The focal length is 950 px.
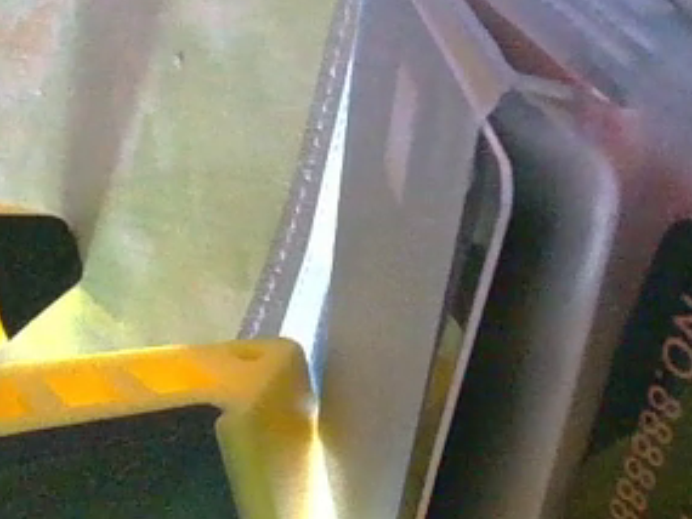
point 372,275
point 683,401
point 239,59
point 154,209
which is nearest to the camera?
point 683,401

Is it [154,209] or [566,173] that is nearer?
[566,173]

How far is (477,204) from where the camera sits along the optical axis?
76 millimetres

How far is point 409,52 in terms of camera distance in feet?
0.303

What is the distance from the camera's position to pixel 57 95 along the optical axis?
206mm

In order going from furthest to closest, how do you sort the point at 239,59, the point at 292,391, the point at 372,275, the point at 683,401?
the point at 239,59 > the point at 292,391 > the point at 372,275 > the point at 683,401

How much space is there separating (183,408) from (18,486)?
0.021m

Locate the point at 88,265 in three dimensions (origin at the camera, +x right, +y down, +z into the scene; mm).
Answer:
(-55, 1, 203)

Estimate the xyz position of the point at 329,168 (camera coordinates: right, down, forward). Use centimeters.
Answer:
(-0.3, -1.4, 14.8)

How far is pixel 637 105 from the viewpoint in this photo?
3.45 inches

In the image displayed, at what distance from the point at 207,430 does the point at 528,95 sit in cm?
5.0

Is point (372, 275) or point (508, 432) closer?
point (508, 432)

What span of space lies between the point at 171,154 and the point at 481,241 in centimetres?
11.2

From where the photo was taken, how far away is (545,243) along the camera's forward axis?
0.076 meters

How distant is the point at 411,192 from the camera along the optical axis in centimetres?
8.9

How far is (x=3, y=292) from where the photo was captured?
20.0cm

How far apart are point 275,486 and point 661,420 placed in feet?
0.165

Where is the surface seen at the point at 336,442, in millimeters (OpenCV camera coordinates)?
(-1, 24, 121)

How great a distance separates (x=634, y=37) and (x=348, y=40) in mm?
58

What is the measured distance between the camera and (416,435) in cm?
8.7

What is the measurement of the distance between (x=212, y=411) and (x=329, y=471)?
26 mm

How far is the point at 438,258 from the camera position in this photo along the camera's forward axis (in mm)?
82
